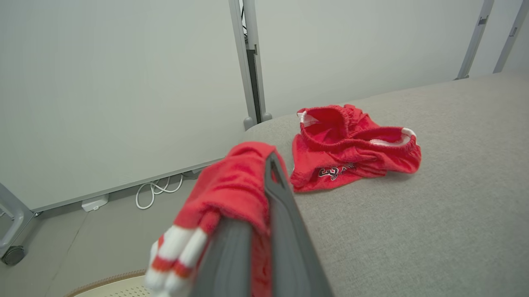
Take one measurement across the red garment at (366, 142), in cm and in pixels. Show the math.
Actual span ≈ 17.4 cm
Endpoints: (292, 151), (416, 137)
Span in the image = √((416 − 292)² + (151 − 137)²) = 125 px
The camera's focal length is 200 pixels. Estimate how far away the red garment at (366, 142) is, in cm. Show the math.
Depth = focal length × actual span ÷ span in the image = 200 × 17.4 ÷ 125 = 27.8 cm
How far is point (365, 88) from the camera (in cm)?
90.4
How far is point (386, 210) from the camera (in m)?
0.27
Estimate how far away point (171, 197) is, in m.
0.84
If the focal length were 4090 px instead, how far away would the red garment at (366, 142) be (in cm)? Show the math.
Depth = focal length × actual span ÷ span in the image = 4090 × 17.4 ÷ 125 = 569.3 cm
